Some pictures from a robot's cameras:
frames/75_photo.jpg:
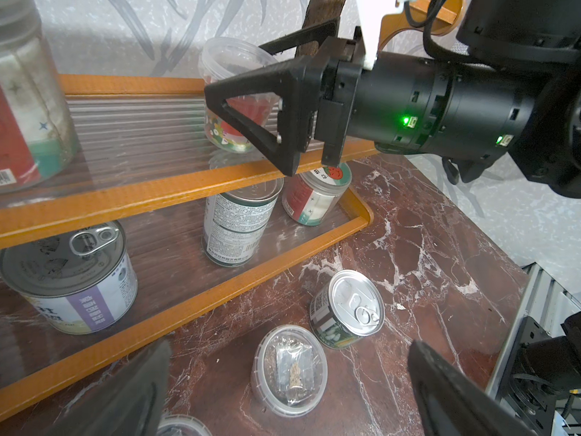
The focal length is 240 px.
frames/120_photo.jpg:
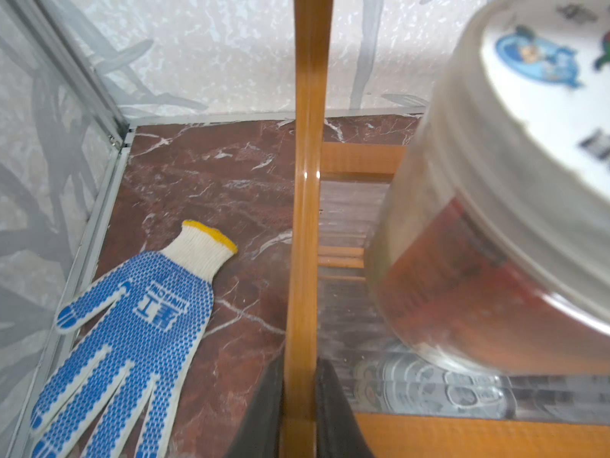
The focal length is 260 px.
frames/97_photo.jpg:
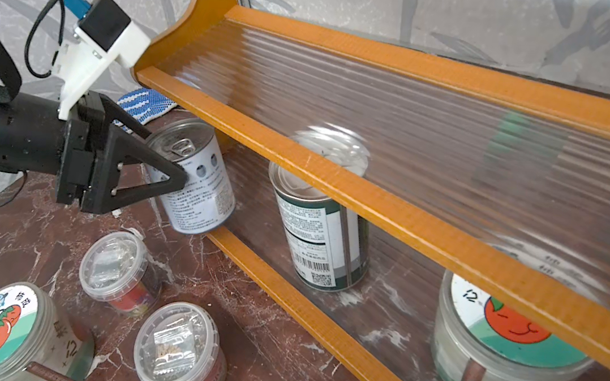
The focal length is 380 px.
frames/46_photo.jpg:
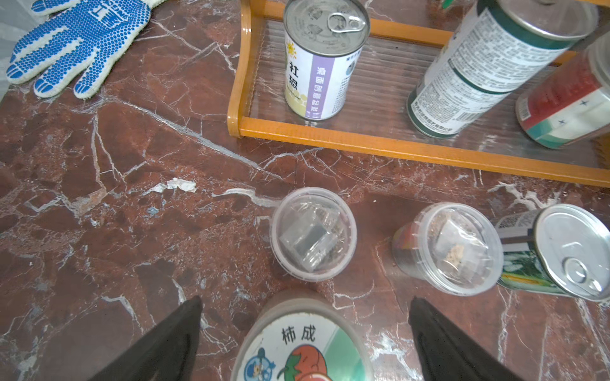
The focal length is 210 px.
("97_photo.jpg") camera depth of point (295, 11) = 78.4 cm
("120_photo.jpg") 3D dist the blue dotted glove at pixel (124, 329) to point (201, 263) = 8.9 cm
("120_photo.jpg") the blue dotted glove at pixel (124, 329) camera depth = 24.3 cm
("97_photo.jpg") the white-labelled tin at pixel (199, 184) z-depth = 35.7 cm
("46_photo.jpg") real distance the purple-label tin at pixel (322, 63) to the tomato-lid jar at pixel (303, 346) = 19.3 cm
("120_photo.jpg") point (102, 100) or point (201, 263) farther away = point (102, 100)
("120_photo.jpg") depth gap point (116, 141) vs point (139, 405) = 17.5 cm
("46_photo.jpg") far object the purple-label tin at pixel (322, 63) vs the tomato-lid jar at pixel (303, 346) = the purple-label tin
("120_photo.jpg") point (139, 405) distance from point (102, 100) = 37.0 cm
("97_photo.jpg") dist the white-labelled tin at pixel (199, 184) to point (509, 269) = 25.8 cm
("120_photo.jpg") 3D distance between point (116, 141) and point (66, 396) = 32.9 cm
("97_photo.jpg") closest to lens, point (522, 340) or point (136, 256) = point (522, 340)
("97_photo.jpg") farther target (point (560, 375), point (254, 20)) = point (254, 20)
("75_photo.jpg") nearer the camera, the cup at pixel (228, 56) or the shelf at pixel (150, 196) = the shelf
